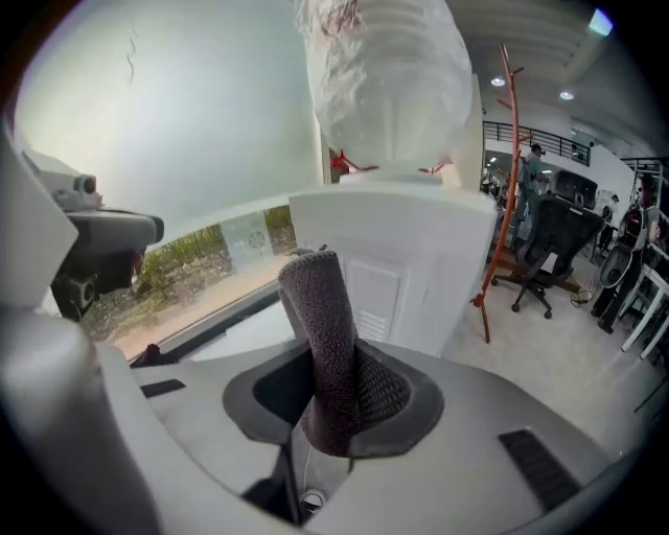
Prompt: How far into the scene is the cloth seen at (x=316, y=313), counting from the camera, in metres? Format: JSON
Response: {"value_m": 0.089}

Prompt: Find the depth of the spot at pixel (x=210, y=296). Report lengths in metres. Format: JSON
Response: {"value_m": 0.592}

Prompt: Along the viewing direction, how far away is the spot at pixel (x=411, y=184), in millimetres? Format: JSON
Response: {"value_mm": 189}

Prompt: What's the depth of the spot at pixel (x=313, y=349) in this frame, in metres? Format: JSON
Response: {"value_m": 0.090}

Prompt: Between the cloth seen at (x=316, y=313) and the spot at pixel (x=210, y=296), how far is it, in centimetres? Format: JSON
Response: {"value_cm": 75.3}

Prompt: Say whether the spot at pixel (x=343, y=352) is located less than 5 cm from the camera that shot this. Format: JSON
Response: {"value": false}

